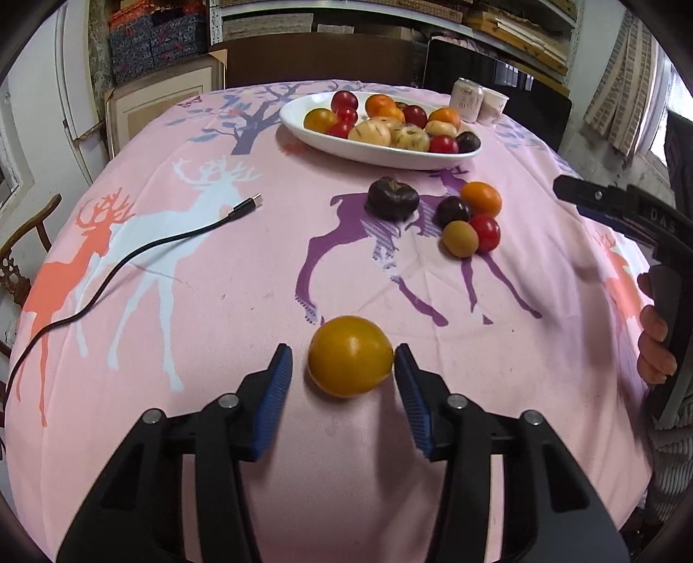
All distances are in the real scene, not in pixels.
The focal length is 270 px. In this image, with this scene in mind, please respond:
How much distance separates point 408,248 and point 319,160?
0.14m

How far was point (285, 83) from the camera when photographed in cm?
46.3

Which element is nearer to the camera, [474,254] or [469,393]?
[469,393]

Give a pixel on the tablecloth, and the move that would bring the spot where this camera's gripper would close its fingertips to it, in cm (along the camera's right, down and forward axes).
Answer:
(217, 303), offset (-7.5, -2.4, 1.6)

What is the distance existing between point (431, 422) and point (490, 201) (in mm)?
200

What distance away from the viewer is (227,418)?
0.07 metres

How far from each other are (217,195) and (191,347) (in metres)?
0.14

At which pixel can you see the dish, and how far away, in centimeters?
[329,147], 22.4 centimeters

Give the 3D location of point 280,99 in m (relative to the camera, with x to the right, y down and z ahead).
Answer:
(-0.116, -0.347, 0.397)

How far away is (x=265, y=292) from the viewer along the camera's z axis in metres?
0.15

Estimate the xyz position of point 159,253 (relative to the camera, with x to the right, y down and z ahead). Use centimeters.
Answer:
(-13.6, -2.4, 16.3)

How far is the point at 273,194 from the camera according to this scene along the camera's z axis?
0.698ft

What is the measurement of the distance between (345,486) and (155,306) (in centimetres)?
15.0

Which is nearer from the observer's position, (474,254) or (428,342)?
(428,342)

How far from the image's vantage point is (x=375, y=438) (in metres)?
0.11

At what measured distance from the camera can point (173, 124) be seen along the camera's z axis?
0.32 m

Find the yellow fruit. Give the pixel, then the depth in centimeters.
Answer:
(350, 355), 10.3 centimeters

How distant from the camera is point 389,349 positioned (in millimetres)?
116

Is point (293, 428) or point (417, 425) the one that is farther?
point (293, 428)

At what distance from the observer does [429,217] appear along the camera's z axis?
0.697 feet
